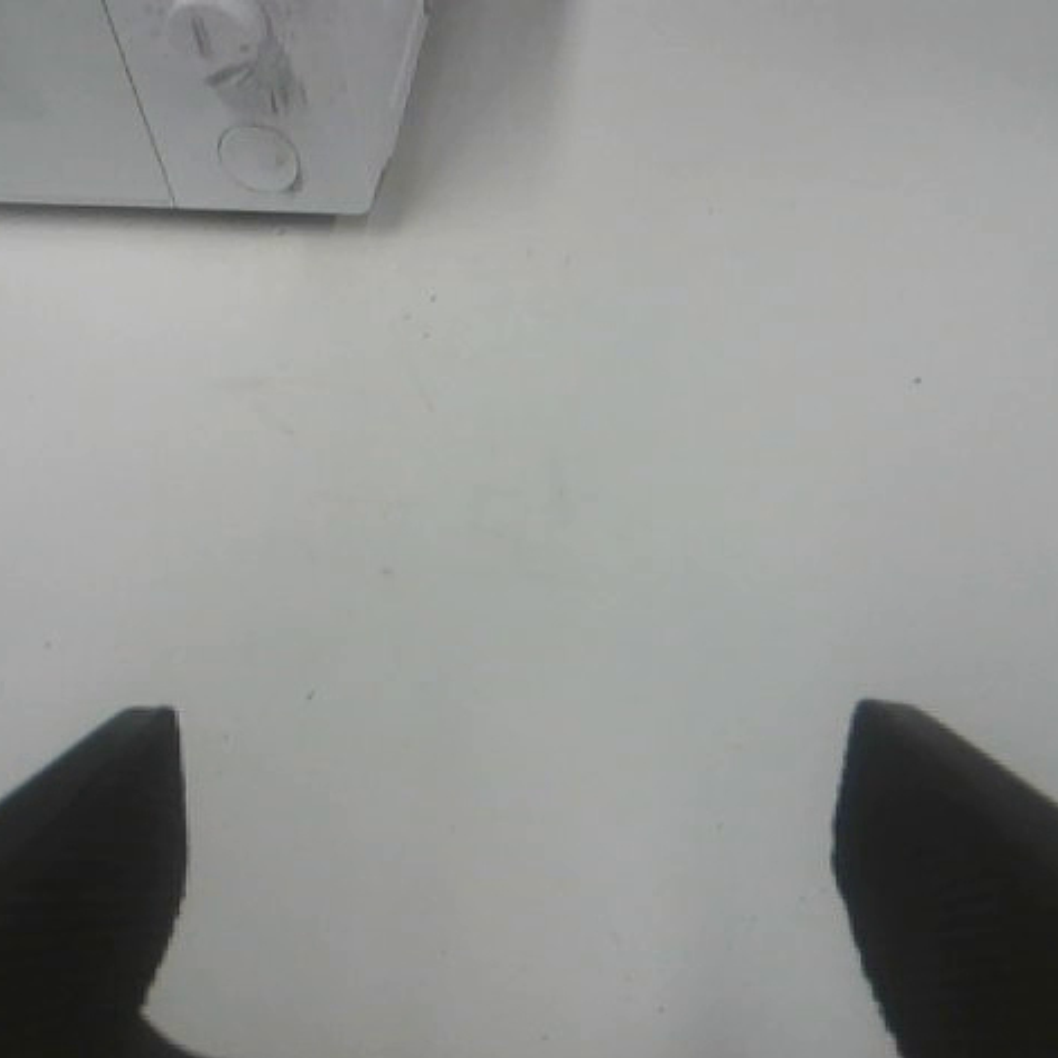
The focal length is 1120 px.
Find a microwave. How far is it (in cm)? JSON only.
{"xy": [263, 106], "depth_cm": 46.6}
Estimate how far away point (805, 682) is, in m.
0.378
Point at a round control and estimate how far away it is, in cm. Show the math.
Position in the image: (256, 155)
Opposite edges: (220, 159), (299, 159)
Apparent size = 299 - 220 = 79 px
Physical size ~ 3.5 cm
Distance = focal length * physical size / apparent size = 1120 * 3.5 / 79 = 49.6 cm
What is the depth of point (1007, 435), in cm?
43.6
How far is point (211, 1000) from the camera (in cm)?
33.0
